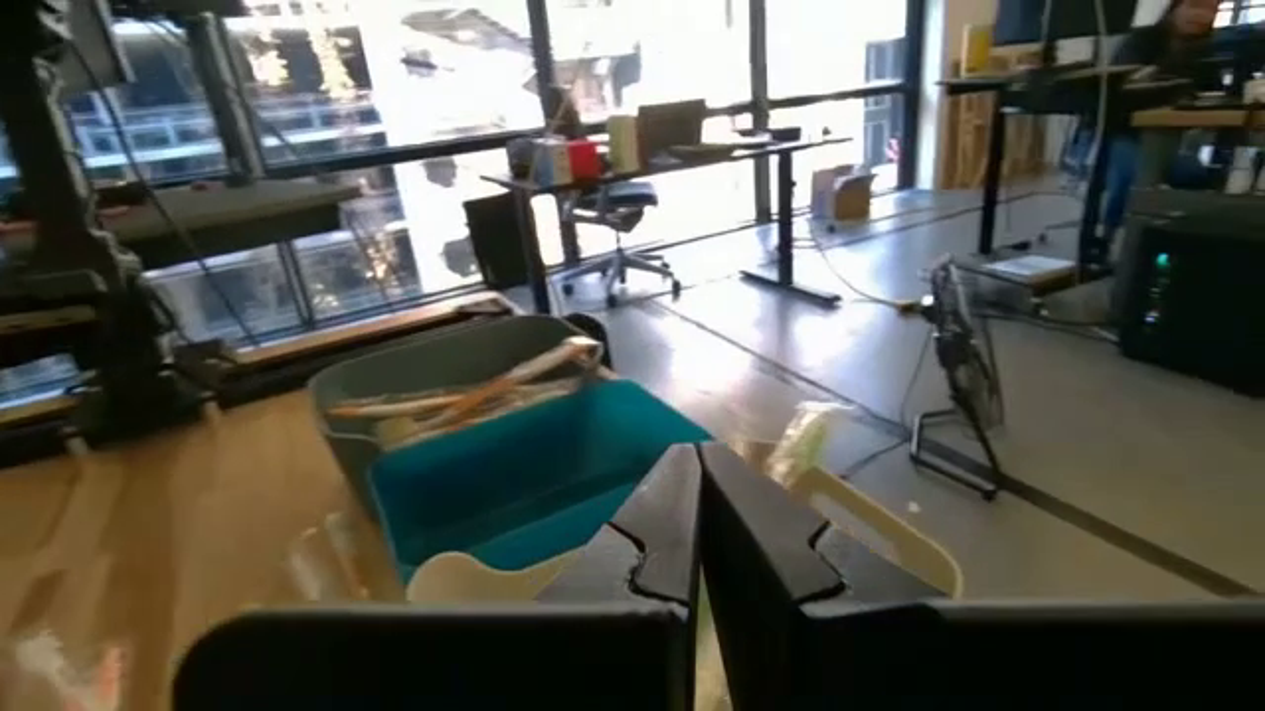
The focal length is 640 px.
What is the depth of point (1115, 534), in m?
1.53
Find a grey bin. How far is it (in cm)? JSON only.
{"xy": [449, 358], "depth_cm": 54.4}
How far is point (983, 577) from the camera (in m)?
1.45
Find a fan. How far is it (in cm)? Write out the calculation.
Pixel: (959, 332)
Edge pixels: (957, 269), (957, 480)
Size in the image = 480 − 269 = 211 px
Actual size ≈ 58.9 cm
Distance = focal length × actual size / size in the image = 640 × 58.9 / 211 = 178.7 cm
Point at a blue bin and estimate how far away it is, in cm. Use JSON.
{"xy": [503, 492], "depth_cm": 43.8}
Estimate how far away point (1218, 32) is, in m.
2.46
